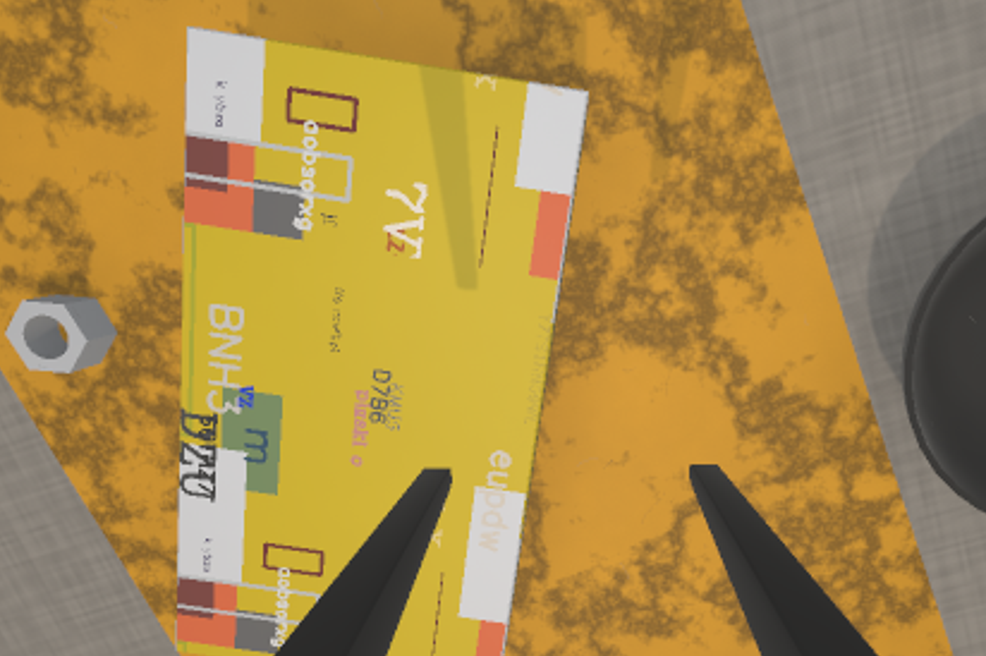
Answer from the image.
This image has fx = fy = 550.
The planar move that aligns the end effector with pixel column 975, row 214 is 7.3 in to the right and 2.7 in up.
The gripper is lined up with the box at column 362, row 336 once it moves 3.0 in to the left and 0.9 in up.
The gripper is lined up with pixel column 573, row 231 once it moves 0.1 in to the right and 2.4 in up.
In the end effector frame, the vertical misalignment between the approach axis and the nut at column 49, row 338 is 0.4 in up.
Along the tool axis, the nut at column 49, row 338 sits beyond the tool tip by 4.7 in.
